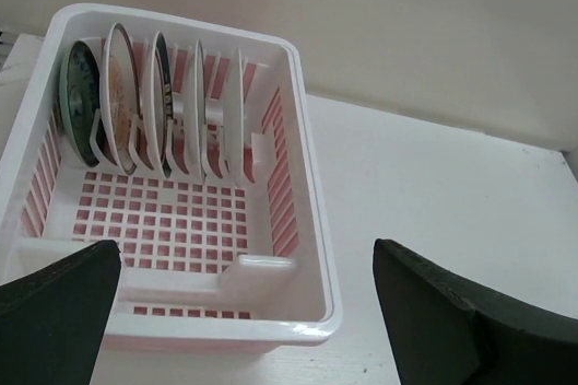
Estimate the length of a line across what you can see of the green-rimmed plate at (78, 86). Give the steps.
Real size ~ 13.2 cm
Edge pixels: (78, 41), (78, 154)
Size in the image = 154 - 41 = 113 px
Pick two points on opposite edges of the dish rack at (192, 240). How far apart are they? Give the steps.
Real size ~ 31.2 cm
Edge pixels: (4, 151), (325, 218)
Size in the image = sqrt((325 - 4)**2 + (218 - 151)**2) = 328 px
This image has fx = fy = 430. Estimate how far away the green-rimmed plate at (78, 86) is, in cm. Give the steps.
Depth = focal length * real size / size in the image = 430 * 13.2 / 113 = 50.2 cm
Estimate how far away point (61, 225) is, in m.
0.498
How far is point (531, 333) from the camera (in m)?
0.066
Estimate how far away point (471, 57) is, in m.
0.741
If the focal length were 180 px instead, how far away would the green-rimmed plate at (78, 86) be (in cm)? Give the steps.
Depth = focal length * real size / size in the image = 180 * 13.2 / 113 = 21.0 cm
